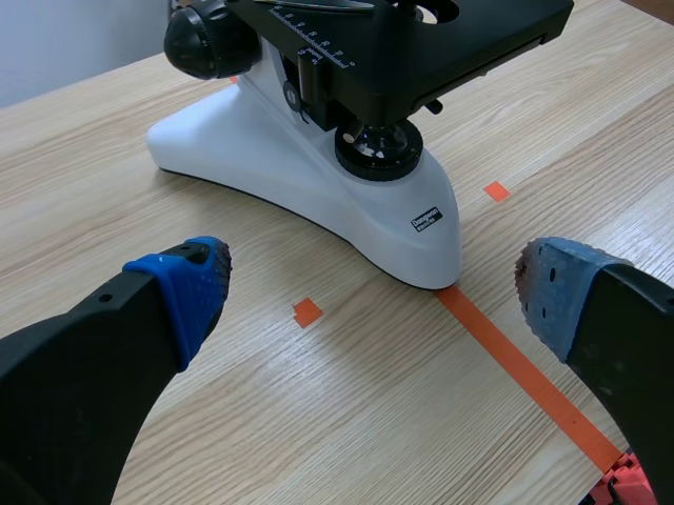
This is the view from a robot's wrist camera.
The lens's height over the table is 291 millimetres.
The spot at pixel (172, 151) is 33 millimetres above the table.
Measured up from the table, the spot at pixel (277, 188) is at 37 millimetres.
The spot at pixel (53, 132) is 0 millimetres above the table.
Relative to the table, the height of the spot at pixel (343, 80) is 177 millimetres.
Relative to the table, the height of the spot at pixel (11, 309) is 0 millimetres.
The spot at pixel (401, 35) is 184 millimetres above the table.
